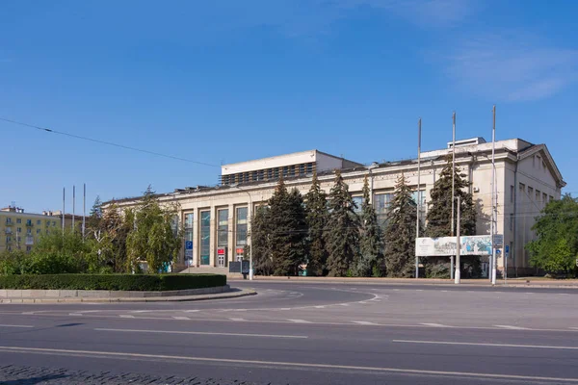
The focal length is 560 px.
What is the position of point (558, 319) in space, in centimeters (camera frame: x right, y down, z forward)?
(817, 385, 1691)

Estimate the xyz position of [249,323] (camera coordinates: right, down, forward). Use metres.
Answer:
(-1.05, 3.54, 15.01)

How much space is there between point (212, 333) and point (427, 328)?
209 inches

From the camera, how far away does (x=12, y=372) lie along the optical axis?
806 cm

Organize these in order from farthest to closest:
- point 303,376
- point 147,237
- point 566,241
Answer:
point 566,241
point 147,237
point 303,376

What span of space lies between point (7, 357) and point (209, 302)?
1569 centimetres

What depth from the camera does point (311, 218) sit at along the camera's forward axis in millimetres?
66625

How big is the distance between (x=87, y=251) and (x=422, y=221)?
124ft

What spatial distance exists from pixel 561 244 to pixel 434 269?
40.3ft

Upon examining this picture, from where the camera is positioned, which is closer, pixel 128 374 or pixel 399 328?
pixel 128 374

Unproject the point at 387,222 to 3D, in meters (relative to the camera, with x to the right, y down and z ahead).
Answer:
(11.62, 3.57, 65.56)

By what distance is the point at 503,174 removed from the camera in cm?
5906

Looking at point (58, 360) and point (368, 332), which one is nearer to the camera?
point (58, 360)

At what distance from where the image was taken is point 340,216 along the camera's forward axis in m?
62.8

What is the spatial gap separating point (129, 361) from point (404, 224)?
51.4 meters

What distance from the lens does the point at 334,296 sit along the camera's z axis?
29.1 metres

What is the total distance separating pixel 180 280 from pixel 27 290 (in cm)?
701

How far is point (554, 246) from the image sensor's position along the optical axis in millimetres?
54438

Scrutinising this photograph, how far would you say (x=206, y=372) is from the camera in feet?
26.9

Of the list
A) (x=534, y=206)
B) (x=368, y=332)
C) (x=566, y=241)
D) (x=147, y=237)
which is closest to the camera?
(x=368, y=332)

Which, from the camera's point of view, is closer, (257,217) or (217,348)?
(217,348)

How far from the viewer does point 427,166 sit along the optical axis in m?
62.6

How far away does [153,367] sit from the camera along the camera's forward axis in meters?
8.58
